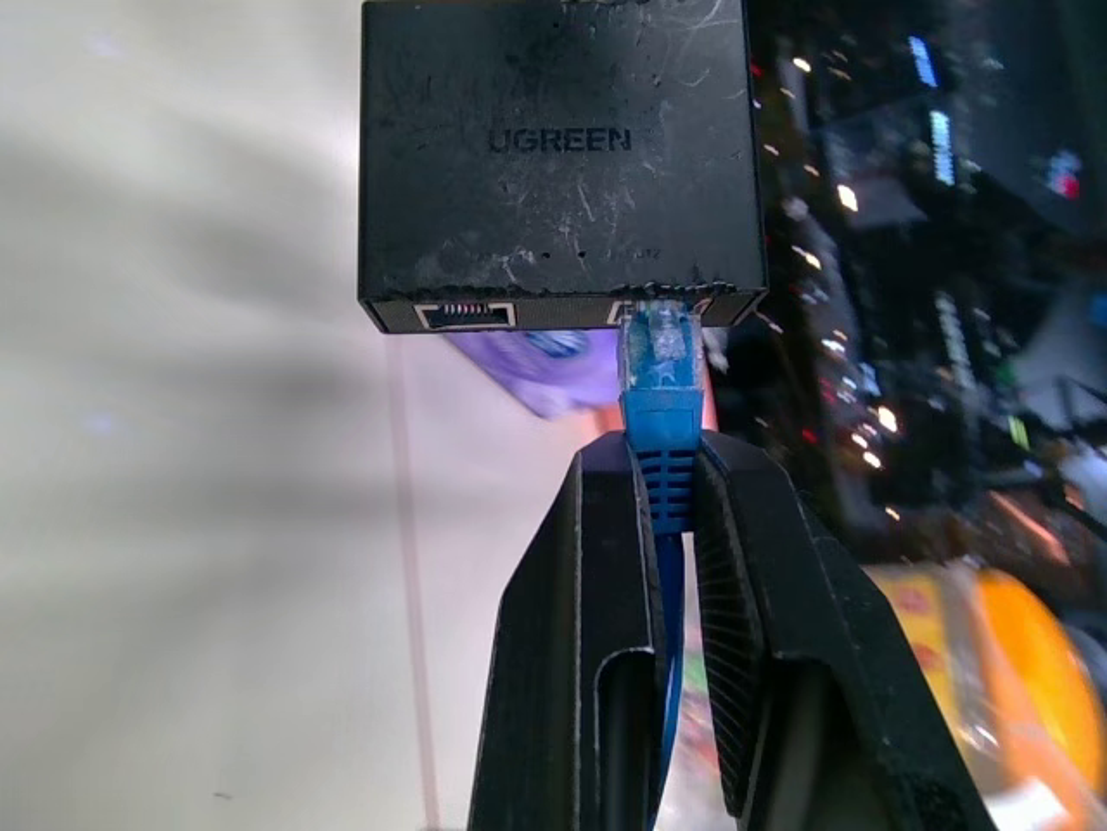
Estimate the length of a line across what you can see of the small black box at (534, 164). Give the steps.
True size: about 5.5 cm
Endpoints: (362, 167), (754, 161)
Size in pixels = sqrt((754 - 362)^2 + (167 - 161)^2) = 392 px
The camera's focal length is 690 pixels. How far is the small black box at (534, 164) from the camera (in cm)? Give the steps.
Distance = focal length * true size / size in pixels = 690 * 5.5 / 392 = 9.7 cm
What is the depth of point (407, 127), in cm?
9.4
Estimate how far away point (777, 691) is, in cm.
6.1
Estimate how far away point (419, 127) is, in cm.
9.4
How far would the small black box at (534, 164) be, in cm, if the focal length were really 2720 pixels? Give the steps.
Distance = focal length * true size / size in pixels = 2720 * 5.5 / 392 = 38.2 cm
